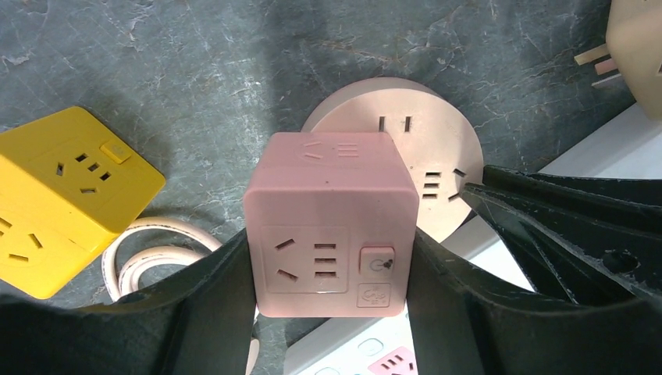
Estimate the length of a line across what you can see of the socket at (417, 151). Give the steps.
Physical size ≈ 8.1 cm
Opposite edges: (341, 89), (461, 186)
Size in pixels = √((461 − 341)² + (186 − 89)²) = 154 px
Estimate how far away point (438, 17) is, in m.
0.167
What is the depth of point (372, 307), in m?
0.133
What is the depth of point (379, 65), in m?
0.176
